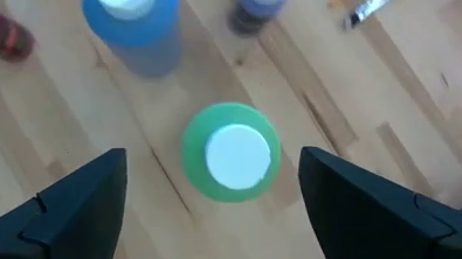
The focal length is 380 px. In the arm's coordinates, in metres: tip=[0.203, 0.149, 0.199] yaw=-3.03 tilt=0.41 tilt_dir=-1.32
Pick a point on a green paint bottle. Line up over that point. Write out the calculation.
Green paint bottle: pixel (231, 149)
Where the gripper would land: (218, 152)
Offset right in the picture ≈ 0.005 m
Offset up in the picture ≈ 0.001 m
Picture right, in the arm's axes = (cos(yaw), sin(yaw)) = (cos(-3.03), sin(-3.03)) = (-0.994, -0.111)
Picture up, in the arm's axes = (-sin(yaw), cos(yaw)) = (0.111, -0.994)
Move = offset right × picture right + offset up × picture up = 0.005 × (-0.994, -0.111) + 0.001 × (0.111, -0.994) = (-0.005, -0.002) m
Goal = tip + move = (0.203, 0.149) + (-0.005, -0.002) = (0.198, 0.147) m
Distance to move = √((-0.005)² + (-0.002)²) = 0.005 m
Lined up before moving (within 0.02 m)? 0.005 < 0.02, so yes
